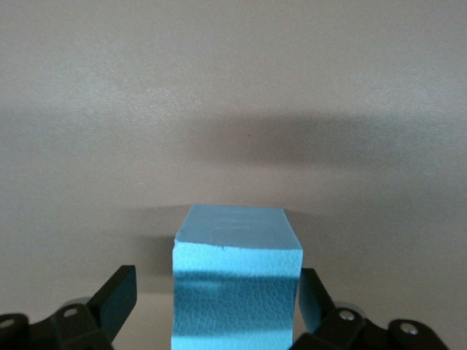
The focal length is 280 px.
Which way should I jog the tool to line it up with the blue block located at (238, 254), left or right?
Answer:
Right.
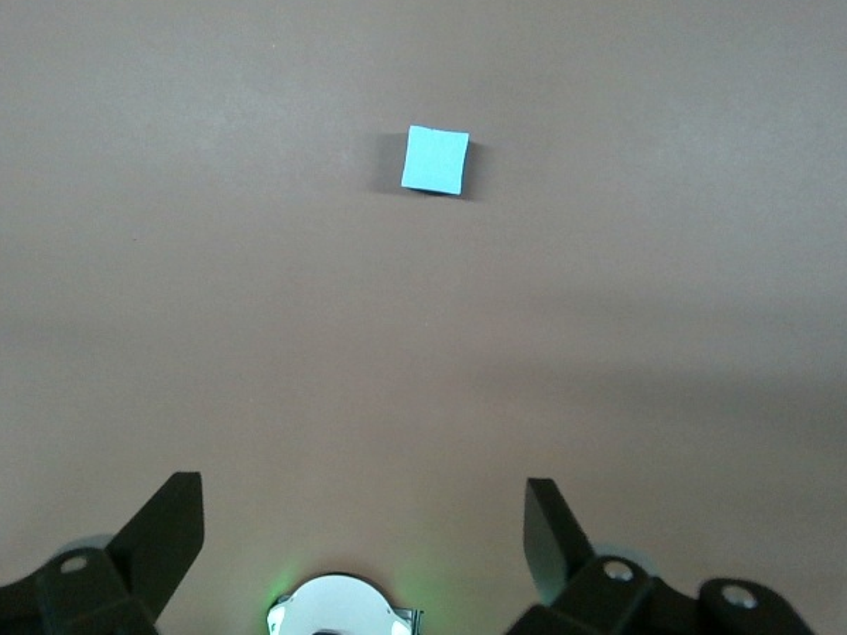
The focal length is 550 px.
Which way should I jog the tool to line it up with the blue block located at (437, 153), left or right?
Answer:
Right.
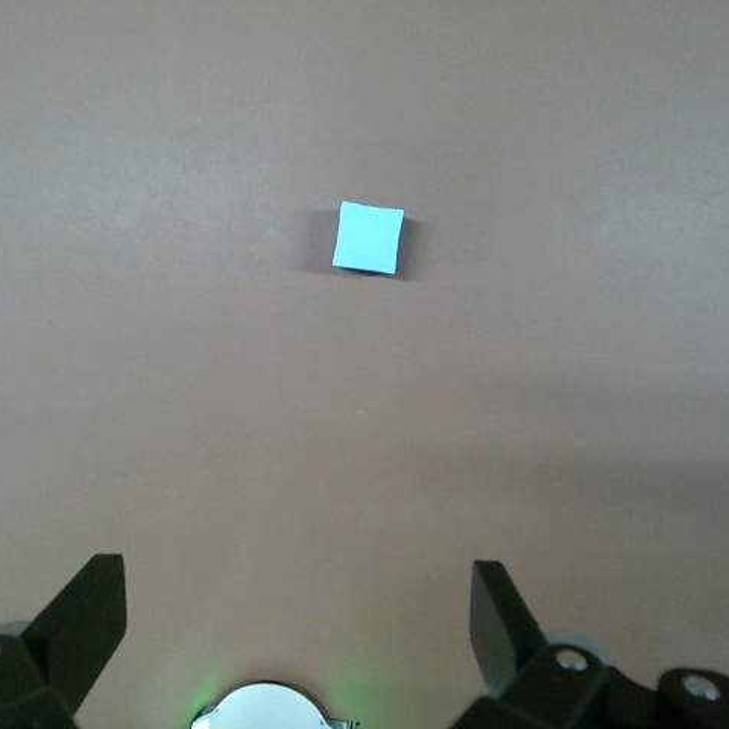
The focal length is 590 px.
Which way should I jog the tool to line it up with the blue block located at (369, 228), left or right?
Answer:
Right.
